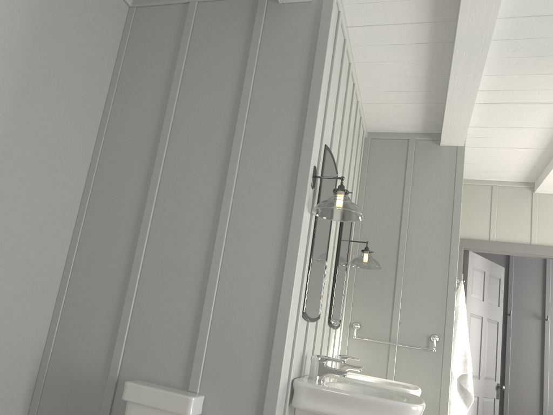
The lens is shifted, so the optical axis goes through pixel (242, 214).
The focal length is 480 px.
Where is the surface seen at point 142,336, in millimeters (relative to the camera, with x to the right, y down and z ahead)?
(-456, 554, 2169)

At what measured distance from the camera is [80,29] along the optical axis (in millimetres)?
2377

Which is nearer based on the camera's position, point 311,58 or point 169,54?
point 311,58

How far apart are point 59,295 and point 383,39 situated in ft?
7.33

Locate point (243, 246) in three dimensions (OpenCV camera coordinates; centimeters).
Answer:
(0, 14, 213)

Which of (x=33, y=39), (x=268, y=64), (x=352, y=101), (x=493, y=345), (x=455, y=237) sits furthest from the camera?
(x=493, y=345)

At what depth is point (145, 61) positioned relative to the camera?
2.60 metres

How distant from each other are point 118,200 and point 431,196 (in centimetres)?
241

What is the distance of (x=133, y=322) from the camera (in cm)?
220

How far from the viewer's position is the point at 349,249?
11.8ft

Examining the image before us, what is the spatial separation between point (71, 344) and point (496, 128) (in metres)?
3.21

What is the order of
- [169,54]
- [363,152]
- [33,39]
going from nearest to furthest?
1. [33,39]
2. [169,54]
3. [363,152]

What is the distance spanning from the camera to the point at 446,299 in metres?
3.42

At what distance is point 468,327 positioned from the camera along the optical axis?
433cm

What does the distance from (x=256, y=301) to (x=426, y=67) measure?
186 centimetres

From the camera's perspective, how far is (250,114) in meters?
2.30

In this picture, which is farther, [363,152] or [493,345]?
[493,345]

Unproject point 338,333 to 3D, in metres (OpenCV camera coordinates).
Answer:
(0.68, 0.85, 3.41)

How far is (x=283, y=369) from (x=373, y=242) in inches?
78.1

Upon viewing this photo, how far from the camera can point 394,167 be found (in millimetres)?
3799

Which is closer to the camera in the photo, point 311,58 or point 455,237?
point 311,58

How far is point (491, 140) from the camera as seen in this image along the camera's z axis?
3.72 meters

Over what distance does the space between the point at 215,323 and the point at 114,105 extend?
1315mm
